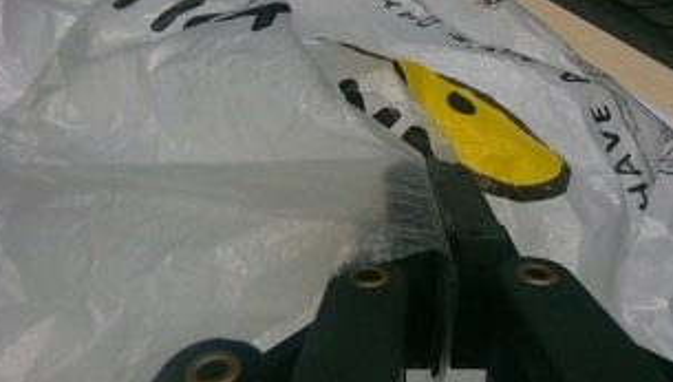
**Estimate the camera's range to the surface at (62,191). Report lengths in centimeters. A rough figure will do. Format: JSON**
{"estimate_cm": 22}

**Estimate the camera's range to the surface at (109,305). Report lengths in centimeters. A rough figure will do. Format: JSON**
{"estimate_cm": 21}

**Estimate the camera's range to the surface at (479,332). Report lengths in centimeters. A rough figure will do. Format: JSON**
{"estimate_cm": 8}

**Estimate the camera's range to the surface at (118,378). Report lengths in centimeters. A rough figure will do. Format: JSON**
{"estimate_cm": 20}

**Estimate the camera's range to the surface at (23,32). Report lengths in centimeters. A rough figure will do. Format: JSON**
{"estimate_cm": 28}

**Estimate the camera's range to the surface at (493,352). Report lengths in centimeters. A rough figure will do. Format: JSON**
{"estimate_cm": 7}

